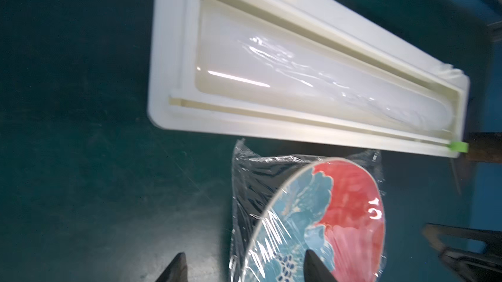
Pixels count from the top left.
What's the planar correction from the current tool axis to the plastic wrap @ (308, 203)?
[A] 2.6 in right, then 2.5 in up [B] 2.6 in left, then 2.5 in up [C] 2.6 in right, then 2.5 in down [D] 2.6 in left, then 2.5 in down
[C]
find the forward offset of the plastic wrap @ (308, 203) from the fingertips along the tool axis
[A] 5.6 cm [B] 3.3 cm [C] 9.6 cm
[C]
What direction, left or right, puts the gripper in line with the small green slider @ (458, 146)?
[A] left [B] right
[B]
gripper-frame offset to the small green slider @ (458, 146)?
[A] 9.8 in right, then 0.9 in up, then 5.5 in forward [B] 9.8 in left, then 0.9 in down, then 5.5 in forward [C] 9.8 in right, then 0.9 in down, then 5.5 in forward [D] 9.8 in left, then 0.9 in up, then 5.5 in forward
[C]
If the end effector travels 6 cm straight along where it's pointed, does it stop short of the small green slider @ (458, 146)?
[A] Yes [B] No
[A]
